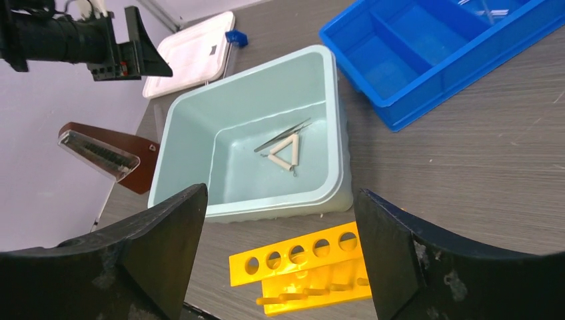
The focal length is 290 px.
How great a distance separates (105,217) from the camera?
0.711m

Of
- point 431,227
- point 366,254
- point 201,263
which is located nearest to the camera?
point 431,227

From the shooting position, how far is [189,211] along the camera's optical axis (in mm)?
126

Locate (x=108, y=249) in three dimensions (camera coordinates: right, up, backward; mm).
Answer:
(-43, -21, -69)

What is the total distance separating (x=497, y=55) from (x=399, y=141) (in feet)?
0.537

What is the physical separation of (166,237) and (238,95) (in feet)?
1.268

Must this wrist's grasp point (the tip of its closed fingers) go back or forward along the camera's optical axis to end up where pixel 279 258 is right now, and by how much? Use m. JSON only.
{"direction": "forward", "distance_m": 0.208}

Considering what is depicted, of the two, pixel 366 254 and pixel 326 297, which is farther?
pixel 326 297

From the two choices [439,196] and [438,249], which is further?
[439,196]

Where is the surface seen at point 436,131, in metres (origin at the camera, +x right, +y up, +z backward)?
(0.216, 0.042, -0.405)

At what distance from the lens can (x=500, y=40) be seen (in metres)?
0.348

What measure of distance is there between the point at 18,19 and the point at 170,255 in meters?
0.420

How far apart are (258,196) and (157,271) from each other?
0.413m

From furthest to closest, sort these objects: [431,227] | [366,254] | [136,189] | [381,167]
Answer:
[136,189] → [381,167] → [366,254] → [431,227]

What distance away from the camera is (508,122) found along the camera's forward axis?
0.366 meters

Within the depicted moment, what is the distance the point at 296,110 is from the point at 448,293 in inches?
17.27

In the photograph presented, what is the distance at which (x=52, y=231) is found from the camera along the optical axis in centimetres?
71.1

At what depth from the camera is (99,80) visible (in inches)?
18.59

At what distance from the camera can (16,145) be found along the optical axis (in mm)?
639

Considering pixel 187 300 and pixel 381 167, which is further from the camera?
pixel 187 300

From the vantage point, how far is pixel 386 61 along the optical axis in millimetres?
485

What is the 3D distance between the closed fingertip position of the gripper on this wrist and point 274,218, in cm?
33.7

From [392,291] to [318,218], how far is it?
1.135 feet

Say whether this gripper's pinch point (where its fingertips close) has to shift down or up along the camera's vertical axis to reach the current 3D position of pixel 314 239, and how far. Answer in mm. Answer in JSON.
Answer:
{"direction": "down", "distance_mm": 74}

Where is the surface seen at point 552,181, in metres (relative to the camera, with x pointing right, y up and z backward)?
(0.304, -0.023, -0.324)

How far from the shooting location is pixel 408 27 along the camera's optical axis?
0.488 metres

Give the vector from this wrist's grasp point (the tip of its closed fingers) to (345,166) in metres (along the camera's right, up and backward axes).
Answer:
(0.078, 0.010, -0.202)
